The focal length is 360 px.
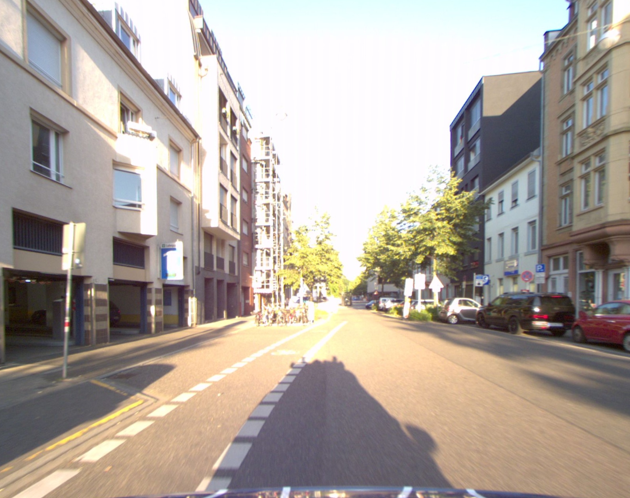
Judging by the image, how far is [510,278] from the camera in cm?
2657

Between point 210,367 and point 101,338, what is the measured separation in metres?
5.22

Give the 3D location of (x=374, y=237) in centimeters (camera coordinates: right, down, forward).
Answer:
(770, -133, 4992)

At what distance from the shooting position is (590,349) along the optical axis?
39.2 ft

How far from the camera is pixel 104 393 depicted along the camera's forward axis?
6.07 m

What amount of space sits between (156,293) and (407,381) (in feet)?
39.1

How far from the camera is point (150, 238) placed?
13.5 meters

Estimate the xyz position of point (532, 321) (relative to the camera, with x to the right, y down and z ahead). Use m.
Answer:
(8.22, 2.83, 14.18)

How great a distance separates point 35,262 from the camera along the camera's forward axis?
358 inches

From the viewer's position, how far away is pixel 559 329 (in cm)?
1392

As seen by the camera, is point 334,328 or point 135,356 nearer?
point 135,356

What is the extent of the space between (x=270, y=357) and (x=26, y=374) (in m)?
5.84

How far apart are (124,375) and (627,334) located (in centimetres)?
1329

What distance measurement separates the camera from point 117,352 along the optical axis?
34.4 feet

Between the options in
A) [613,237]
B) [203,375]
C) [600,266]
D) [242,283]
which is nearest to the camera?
[203,375]

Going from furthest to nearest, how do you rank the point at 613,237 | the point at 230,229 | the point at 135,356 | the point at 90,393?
the point at 230,229 > the point at 613,237 > the point at 135,356 > the point at 90,393

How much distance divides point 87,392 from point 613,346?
1384 centimetres

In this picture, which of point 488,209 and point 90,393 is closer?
point 90,393

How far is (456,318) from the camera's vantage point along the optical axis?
20909 mm

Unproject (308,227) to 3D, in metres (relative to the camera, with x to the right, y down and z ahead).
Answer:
(-0.96, -2.02, 37.37)

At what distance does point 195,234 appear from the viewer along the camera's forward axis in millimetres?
20030

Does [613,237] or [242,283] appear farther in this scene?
[242,283]

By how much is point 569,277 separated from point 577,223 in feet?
13.1
